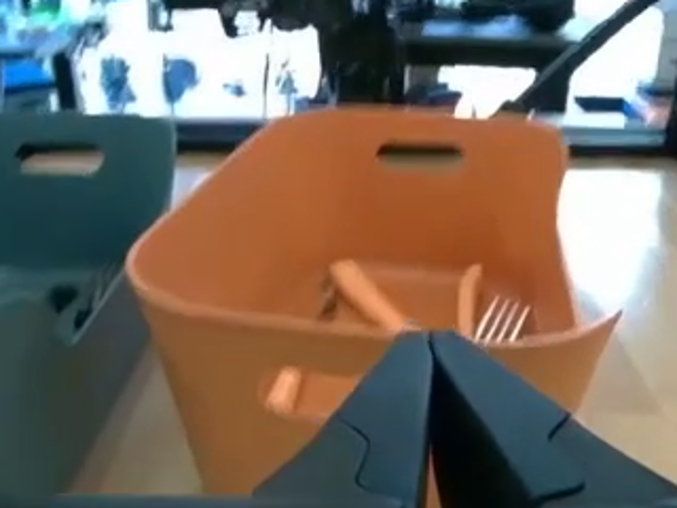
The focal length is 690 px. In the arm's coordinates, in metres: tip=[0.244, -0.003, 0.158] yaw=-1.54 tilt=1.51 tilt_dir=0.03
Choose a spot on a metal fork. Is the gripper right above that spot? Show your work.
Metal fork: pixel (502, 324)
Going straight down, the gripper lands: below the image
Gap right in the image ≈ 0.083 m
Gap up in the image ≈ 0.286 m
Image right, in the arm's axes = (cos(yaw), sin(yaw)) = (cos(-1.54), sin(-1.54)) = (0.031, -1.000)
Image up, in the arm's axes = (-sin(yaw), cos(yaw)) = (1.000, 0.031)
Move = gap right · image right + gap up · image up = 0.083 · (0.031, -1.000) + 0.286 · (1.000, 0.031) = (0.289, -0.074) m
Target = tip + move = (0.244, -0.003) + (0.289, -0.074) = (0.533, -0.077) m
Length of the move = √(0.289² + (-0.074)²) = 0.298 m
Lined up (within 0.02 m)? 0.298 ≥ 0.02, so no
